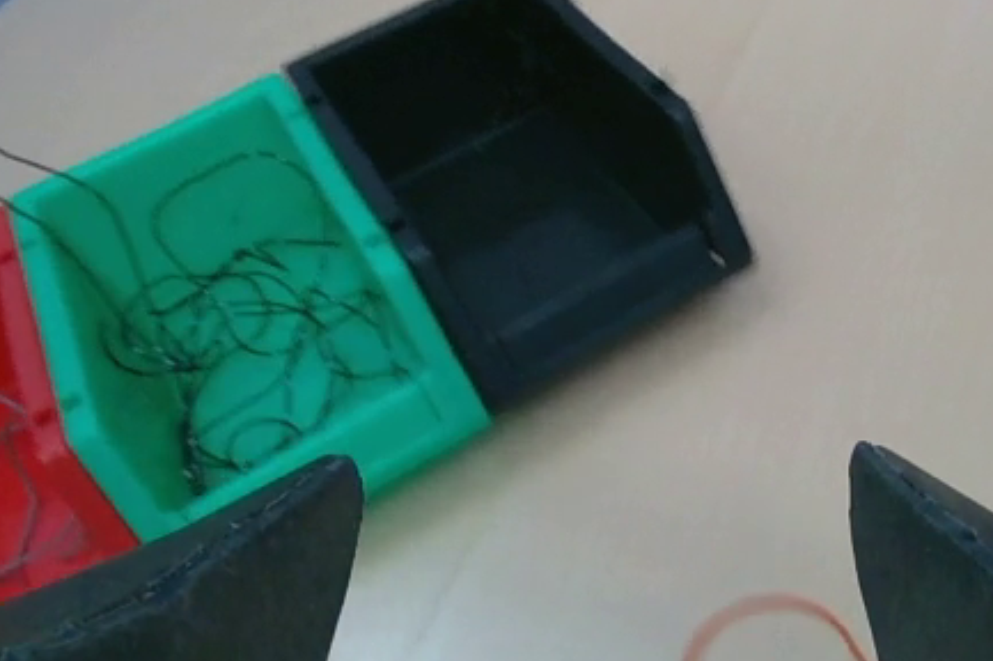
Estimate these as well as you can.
<question>Bucketing x into two bins where bin 0 is the right half, which does the green plastic bin at (239, 327) fall in, column 1 or column 0?
1) column 0 2) column 1</question>
<answer>2</answer>
<question>Which side border of the image, left or right, has more space between it and the green plastic bin at (239, 327)?
1) left 2) right</question>
<answer>2</answer>
